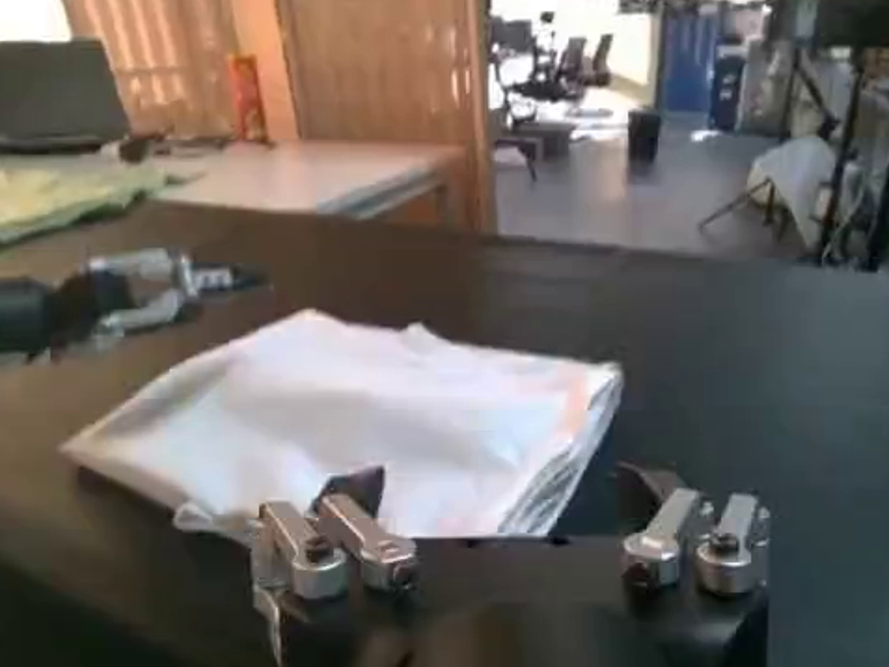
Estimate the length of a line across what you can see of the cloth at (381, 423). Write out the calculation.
Physical size ≈ 33.2 cm
Endpoints: (84, 431), (609, 418)
Apparent size = √((609 - 84)² + (431 - 418)²) = 525 px
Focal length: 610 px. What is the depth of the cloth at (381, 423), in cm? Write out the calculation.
Distance from the camera = focal length × physical size / apparent size = 610 × 33.2 / 525 = 38.6 cm
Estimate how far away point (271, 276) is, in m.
0.680
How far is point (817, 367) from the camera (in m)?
0.451
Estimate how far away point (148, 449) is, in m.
0.360
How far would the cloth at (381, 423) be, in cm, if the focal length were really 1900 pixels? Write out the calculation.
Distance from the camera = focal length × physical size / apparent size = 1900 × 33.2 / 525 = 120.2 cm
